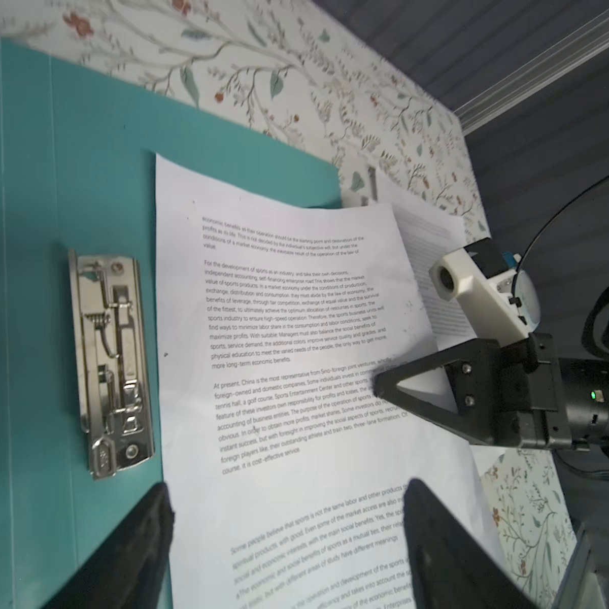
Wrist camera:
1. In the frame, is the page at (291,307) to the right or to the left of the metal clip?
Right
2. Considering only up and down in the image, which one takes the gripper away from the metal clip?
Down
